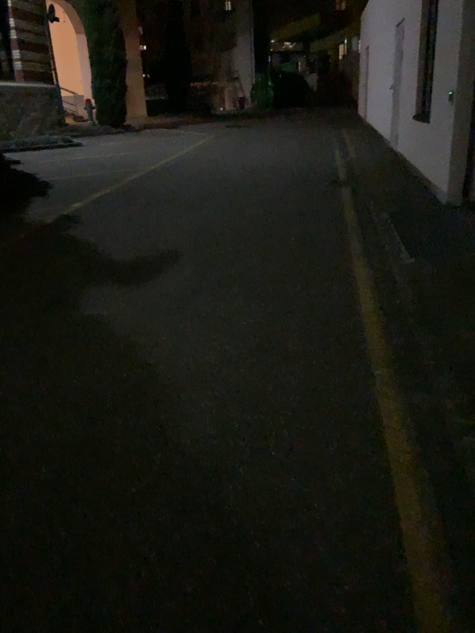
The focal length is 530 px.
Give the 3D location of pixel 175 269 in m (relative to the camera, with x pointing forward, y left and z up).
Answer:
(4.08, 0.47, 0.31)

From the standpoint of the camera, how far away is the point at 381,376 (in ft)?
8.48

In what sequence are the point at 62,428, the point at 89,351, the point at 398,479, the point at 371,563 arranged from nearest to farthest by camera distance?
1. the point at 371,563
2. the point at 398,479
3. the point at 62,428
4. the point at 89,351

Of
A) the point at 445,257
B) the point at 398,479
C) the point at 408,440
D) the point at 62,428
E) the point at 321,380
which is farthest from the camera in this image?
the point at 445,257

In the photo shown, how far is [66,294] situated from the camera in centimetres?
372

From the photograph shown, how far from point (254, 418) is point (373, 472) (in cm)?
57

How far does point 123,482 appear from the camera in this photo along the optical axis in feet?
6.39

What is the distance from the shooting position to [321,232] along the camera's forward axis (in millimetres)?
4809

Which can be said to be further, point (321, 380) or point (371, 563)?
point (321, 380)

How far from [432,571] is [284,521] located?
0.47 meters

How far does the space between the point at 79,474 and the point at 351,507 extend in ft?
3.30

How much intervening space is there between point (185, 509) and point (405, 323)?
70.9 inches

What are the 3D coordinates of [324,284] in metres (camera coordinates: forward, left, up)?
(3.72, -0.62, 0.18)

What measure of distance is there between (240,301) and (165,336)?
65 cm

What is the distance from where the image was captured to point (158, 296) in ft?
11.8

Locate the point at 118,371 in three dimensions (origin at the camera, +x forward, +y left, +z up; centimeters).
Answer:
(270, 60, -31)

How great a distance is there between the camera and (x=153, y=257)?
4.36 meters

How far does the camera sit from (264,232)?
4.88m

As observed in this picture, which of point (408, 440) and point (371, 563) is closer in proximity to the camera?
point (371, 563)

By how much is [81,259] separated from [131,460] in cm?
268

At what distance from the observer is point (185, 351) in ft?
9.40

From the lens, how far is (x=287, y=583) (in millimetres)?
1537

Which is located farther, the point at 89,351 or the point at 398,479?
the point at 89,351
